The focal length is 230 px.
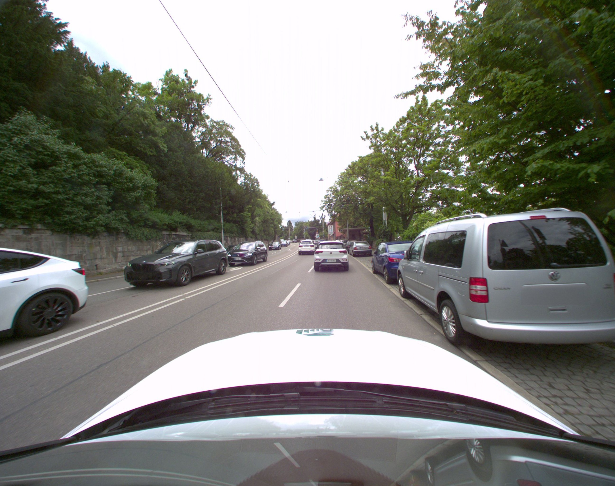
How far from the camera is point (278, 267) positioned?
13.9m

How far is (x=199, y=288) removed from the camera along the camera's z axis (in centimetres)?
789

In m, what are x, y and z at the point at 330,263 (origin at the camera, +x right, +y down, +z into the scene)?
(0.89, 1.02, 10.84)

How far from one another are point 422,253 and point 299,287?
4.30 metres

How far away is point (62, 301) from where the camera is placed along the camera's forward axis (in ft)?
13.9

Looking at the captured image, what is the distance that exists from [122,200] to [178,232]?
5.57 meters

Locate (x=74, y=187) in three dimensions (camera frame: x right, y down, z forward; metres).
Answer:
(-10.93, -2.48, 10.60)

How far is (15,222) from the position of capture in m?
8.81

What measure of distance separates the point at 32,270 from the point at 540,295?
7.53 metres

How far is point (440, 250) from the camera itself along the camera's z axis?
3717 millimetres

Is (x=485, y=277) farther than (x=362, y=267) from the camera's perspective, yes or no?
No

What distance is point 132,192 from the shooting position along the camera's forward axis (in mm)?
13279

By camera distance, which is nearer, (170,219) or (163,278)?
(163,278)

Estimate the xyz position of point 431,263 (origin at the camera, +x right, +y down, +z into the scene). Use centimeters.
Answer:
(208, 37, 402)

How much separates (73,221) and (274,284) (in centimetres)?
996

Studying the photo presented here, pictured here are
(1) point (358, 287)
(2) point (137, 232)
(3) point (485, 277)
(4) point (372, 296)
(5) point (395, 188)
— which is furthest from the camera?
(5) point (395, 188)

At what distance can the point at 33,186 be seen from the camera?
884 centimetres

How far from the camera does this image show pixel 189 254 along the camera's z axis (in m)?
9.01

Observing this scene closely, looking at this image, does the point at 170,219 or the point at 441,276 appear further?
the point at 170,219

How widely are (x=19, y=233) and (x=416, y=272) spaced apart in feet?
46.8

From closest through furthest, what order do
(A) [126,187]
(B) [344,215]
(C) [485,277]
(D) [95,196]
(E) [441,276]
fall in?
(C) [485,277] → (E) [441,276] → (D) [95,196] → (A) [126,187] → (B) [344,215]

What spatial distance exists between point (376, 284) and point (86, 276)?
25.2ft

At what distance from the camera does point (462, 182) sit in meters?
6.60
